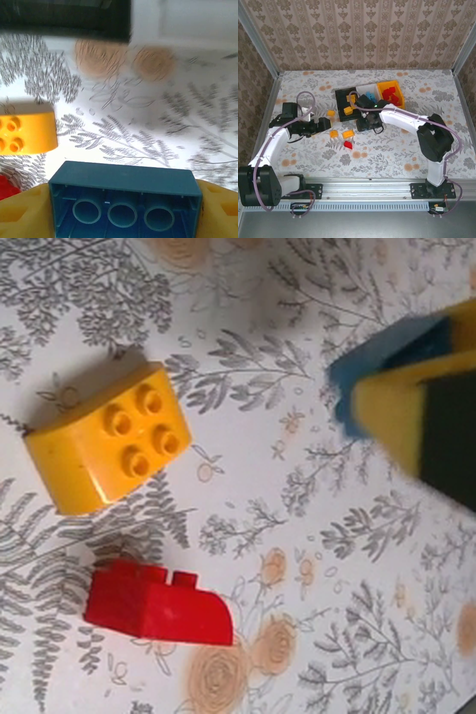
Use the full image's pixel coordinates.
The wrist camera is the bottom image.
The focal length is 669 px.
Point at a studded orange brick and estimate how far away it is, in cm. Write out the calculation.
Position in the image: (112, 439)
Opposite edges: (45, 483), (179, 404)
Apparent span = sqrt((179 - 45)**2 + (483 - 404)**2) = 156 px
True span ~ 5.7 cm
Depth = focal length * true span / apparent span = 669 * 5.7 / 156 = 24.4 cm
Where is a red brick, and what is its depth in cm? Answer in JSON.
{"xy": [156, 601], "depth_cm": 22.6}
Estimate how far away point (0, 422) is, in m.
0.219
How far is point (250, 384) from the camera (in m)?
0.304
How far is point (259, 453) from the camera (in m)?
0.309
